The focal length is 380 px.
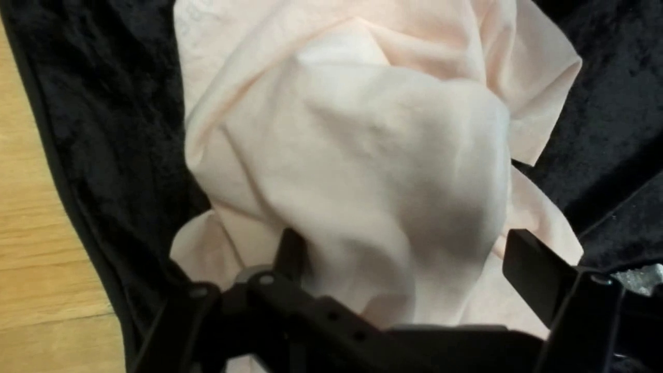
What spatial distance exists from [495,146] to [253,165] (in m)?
0.090

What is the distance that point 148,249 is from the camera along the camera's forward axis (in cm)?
20.4

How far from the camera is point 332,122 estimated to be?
141 mm

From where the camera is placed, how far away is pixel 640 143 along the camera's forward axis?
0.800ft

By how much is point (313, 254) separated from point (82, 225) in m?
0.128

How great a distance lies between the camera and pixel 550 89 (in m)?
0.199

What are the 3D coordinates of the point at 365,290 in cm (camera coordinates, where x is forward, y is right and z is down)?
(15.3, 1.3, 4.1)

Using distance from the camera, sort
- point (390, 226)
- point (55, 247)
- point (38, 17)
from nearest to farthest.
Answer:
point (390, 226), point (38, 17), point (55, 247)

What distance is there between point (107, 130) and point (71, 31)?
0.046 meters

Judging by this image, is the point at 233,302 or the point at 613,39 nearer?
the point at 233,302

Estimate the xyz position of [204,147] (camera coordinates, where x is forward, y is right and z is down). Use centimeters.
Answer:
(15.7, -5.3, -1.7)

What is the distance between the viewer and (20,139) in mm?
181

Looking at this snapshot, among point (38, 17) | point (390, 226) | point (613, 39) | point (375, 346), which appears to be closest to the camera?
point (375, 346)

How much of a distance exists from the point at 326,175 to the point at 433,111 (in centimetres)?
4.6

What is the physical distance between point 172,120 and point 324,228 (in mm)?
104

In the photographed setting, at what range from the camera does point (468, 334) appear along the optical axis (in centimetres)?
9.4

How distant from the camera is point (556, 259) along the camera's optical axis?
0.129 metres

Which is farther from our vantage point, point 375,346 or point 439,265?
point 439,265

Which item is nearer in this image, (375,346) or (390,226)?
(375,346)

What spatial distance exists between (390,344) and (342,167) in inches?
3.07

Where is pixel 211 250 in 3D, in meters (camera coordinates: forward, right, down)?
(0.175, -0.056, 0.029)

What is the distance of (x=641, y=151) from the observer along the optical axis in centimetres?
24.5

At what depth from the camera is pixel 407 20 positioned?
164 mm
